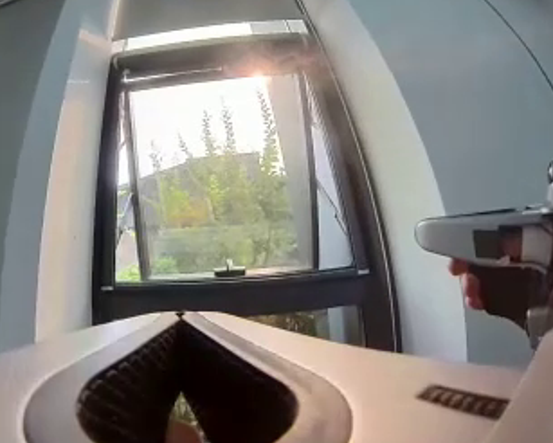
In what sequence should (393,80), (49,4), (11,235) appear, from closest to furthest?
1. (11,235)
2. (393,80)
3. (49,4)

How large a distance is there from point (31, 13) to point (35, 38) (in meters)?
0.253

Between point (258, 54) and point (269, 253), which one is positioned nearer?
point (258, 54)

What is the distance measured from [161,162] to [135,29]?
53.1 centimetres

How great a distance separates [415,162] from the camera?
0.572m

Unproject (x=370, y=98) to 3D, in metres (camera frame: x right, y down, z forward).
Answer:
(0.256, -0.307, 0.684)

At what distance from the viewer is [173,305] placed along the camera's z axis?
25.73 inches

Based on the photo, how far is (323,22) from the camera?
81.3 cm

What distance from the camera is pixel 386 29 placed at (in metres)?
0.632

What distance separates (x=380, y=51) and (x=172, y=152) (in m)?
0.752

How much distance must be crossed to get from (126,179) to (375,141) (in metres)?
0.817

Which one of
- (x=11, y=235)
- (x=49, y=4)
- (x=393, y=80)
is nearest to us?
(x=11, y=235)

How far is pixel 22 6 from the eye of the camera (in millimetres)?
709

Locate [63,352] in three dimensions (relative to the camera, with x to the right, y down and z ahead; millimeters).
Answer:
(-58, 42, 61)

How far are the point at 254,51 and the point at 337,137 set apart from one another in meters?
0.431

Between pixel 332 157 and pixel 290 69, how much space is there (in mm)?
421

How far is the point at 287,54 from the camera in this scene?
899 millimetres

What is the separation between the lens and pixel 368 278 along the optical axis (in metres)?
0.744

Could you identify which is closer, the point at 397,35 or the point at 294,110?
the point at 397,35

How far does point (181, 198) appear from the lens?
38.46 inches

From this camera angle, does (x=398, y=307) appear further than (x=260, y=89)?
No

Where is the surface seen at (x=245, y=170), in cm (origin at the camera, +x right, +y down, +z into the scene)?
(-11.0, -19.2, 101.6)

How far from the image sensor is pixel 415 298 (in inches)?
23.96
